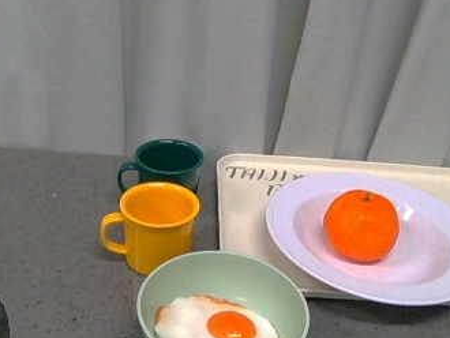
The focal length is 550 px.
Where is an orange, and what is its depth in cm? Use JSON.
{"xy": [362, 221], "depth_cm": 54.1}
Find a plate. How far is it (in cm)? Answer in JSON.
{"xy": [437, 259], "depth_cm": 57.5}
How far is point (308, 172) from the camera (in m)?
0.718
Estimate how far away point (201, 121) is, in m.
0.712
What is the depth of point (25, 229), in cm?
59.4
